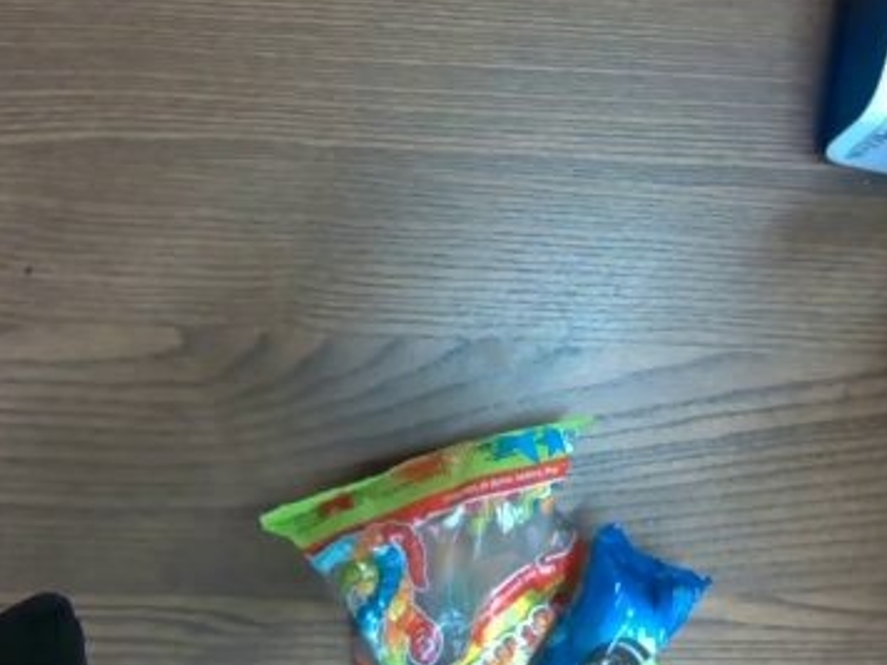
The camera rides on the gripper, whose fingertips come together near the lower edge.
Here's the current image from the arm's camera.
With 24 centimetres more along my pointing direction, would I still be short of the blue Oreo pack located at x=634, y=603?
No.

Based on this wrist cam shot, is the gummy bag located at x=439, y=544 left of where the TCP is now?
Yes.

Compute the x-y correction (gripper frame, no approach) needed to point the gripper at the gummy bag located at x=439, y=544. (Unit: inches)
To line the gripper up with the gummy bag located at x=439, y=544 in its own frame, it should move 0.9 inches to the left and 5.6 inches down.

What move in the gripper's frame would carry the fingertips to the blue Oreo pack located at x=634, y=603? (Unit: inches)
It's 2.3 inches to the right, 6.7 inches down and 7.4 inches forward.

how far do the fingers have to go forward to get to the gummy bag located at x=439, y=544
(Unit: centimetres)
The gummy bag located at x=439, y=544 is 19.1 centimetres ahead.

